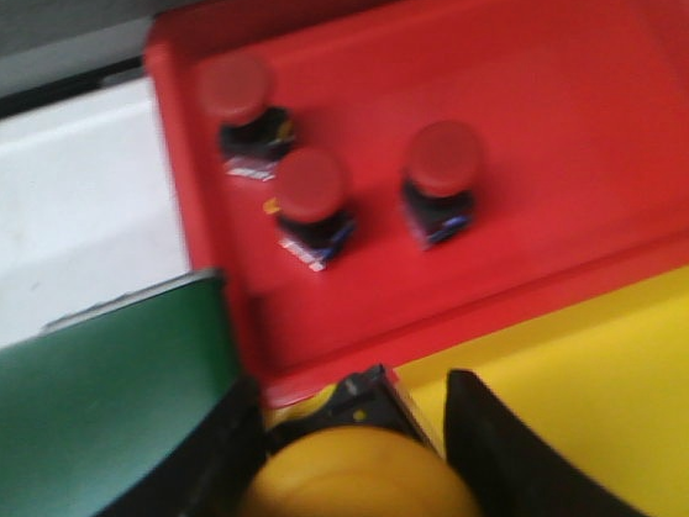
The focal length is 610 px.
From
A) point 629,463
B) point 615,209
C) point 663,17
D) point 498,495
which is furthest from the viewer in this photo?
point 663,17

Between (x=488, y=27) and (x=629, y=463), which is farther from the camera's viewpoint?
(x=488, y=27)

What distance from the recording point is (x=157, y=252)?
36.5cm

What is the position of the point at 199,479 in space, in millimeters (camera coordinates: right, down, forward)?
(-19, 28, 79)

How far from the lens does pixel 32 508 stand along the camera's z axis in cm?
25.6

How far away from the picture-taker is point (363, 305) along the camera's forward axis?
34.5 centimetres

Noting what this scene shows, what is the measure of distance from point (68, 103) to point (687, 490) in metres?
0.425

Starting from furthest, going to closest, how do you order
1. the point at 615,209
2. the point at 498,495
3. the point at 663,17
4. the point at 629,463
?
the point at 663,17 > the point at 615,209 > the point at 629,463 > the point at 498,495

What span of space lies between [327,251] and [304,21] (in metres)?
0.164

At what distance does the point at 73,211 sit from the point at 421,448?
34.2 centimetres

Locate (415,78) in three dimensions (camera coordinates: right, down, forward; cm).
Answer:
(4.6, -11.6, 39.2)

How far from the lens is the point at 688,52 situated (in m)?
0.373

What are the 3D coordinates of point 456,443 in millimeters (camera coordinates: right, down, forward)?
(19, 31, 102)

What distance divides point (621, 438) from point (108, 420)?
0.825 ft

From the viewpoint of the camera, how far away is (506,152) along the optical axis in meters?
0.373

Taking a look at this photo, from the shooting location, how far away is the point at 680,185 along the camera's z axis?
1.180ft

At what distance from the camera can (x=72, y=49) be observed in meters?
0.383

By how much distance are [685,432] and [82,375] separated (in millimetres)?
297

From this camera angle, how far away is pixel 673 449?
1.025ft

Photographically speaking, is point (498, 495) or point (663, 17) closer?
point (498, 495)

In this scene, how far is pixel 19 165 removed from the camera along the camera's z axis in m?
0.389

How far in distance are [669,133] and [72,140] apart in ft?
1.223
